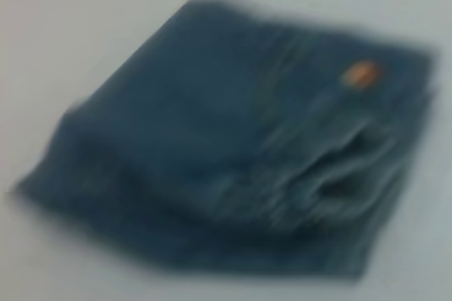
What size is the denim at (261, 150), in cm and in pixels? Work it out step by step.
Real size ≈ 25.5 cm
Endpoints: (78, 104), (400, 186)
Size in the image = √((400 − 78)² + (186 − 104)²) = 332 px
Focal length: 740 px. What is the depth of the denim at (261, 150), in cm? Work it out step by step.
Distance from the camera = focal length × real size / size in the image = 740 × 25.5 / 332 = 56.8 cm
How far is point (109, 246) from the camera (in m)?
0.54
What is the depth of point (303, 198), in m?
0.47
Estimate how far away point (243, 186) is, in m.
0.48
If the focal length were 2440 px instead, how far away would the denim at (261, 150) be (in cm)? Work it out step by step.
Distance from the camera = focal length × real size / size in the image = 2440 × 25.5 / 332 = 187.4 cm
